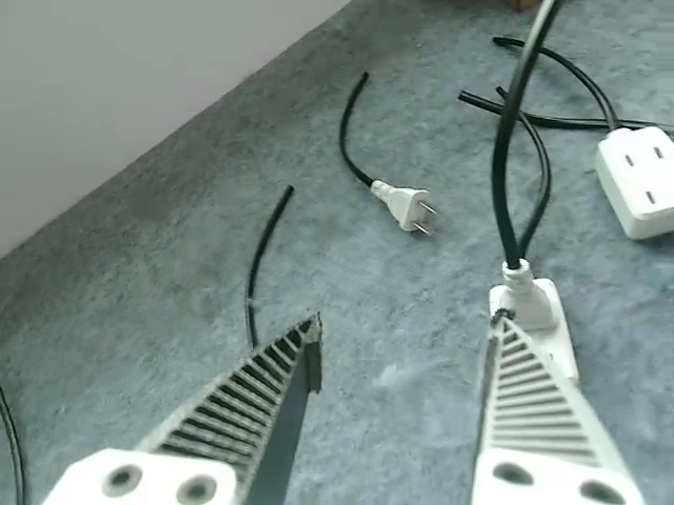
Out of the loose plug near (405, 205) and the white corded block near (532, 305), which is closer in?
The white corded block.
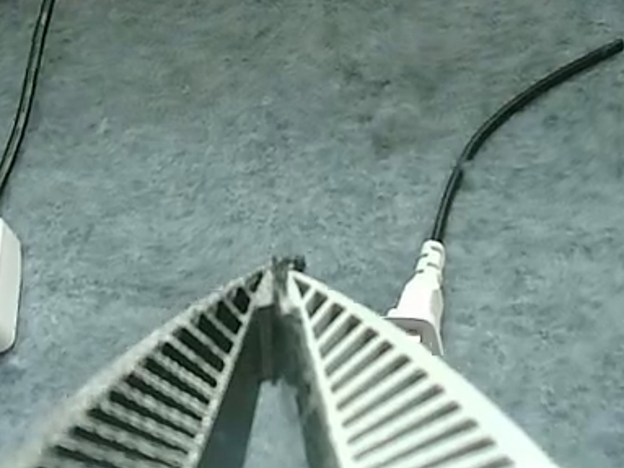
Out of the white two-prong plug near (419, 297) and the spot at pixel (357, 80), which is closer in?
The white two-prong plug near (419, 297).
